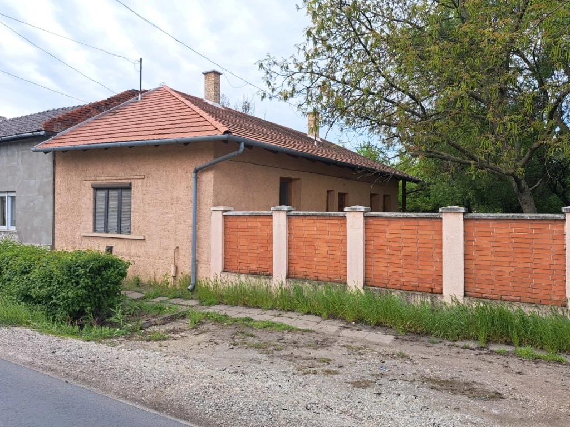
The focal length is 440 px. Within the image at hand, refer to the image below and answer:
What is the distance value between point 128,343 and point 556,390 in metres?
5.02

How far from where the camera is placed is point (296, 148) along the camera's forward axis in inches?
429

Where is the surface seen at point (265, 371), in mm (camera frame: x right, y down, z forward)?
(-213, 1705, 4719)

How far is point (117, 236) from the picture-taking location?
1051 centimetres

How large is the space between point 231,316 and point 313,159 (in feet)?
17.7

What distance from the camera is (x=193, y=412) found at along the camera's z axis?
3736mm

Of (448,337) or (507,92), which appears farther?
(507,92)

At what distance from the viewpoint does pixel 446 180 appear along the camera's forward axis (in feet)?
45.5

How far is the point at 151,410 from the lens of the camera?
3795mm

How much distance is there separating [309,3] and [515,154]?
539 cm

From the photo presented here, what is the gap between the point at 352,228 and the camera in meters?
7.60

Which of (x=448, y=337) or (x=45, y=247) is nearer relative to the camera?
(x=448, y=337)

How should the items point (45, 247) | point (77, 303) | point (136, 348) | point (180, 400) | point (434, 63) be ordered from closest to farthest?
point (180, 400) < point (136, 348) < point (77, 303) < point (434, 63) < point (45, 247)

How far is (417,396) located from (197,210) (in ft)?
20.9

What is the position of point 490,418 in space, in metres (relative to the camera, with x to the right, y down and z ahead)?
(1.69, 1.69, 3.61)

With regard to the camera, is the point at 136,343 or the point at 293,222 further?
the point at 293,222

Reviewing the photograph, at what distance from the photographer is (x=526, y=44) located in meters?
7.94

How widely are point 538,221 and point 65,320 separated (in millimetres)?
7115

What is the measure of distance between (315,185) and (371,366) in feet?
26.8

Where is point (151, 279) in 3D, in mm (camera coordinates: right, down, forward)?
(-3042, 1518, 10000)

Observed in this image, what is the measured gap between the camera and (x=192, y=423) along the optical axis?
3555 millimetres

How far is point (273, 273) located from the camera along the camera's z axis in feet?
27.5

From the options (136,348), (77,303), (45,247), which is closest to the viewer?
(136,348)
